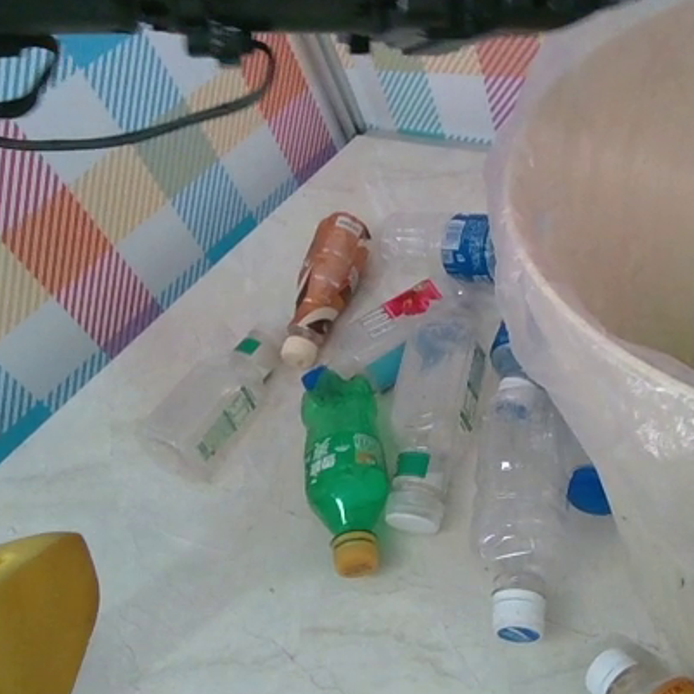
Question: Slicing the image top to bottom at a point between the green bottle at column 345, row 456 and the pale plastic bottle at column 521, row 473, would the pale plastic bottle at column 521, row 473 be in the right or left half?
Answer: Right.

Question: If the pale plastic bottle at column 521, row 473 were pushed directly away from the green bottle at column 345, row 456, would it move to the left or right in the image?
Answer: Right.

